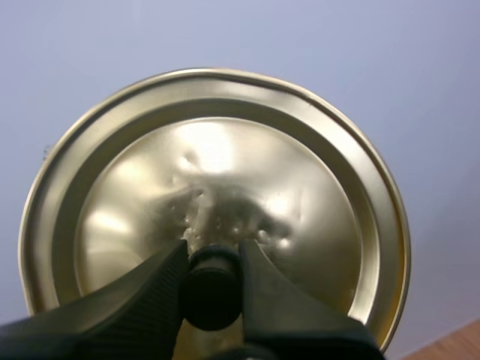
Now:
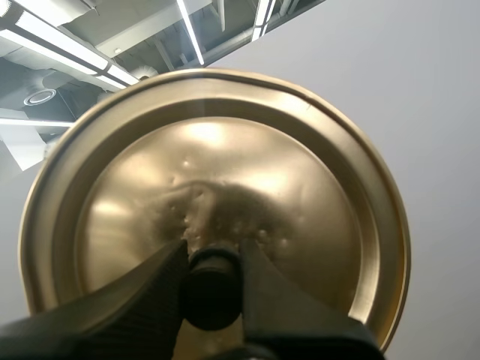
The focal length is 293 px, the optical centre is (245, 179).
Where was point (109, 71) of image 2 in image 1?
out of view
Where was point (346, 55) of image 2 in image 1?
out of view
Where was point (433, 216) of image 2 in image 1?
[387, 114]
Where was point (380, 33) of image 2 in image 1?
out of view
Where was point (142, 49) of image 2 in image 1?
out of view
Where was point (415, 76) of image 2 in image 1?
out of view
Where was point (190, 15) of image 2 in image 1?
out of view
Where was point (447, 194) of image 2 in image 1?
[404, 89]
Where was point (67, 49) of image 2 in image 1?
out of view
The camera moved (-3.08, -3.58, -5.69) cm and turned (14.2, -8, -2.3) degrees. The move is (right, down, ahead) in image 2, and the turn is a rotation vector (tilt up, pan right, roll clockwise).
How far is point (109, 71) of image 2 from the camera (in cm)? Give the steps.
Match in image 1: out of view, so can't triangulate
Depth ~ 250.6 cm
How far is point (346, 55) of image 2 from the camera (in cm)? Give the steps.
Match in image 1: out of view, so can't triangulate
Depth ~ 35.7 cm
